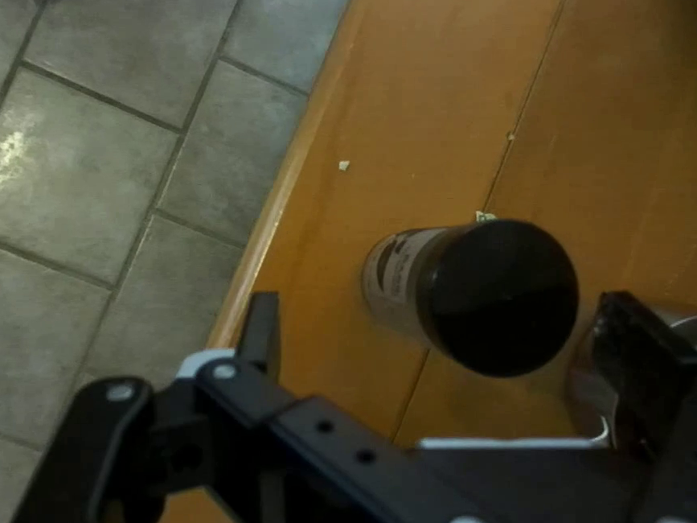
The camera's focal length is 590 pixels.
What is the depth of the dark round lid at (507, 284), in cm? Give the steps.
Real size ≈ 4.0 cm
Edges: (478, 371), (528, 222)
Size in pixels = √((528 − 478)² + (371 − 222)²) = 157 px
Depth = focal length × real size ÷ size in pixels = 590 × 4.0 ÷ 157 = 15.0 cm
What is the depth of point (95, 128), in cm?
104.3
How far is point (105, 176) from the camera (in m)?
1.044
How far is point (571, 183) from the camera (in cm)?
26.2
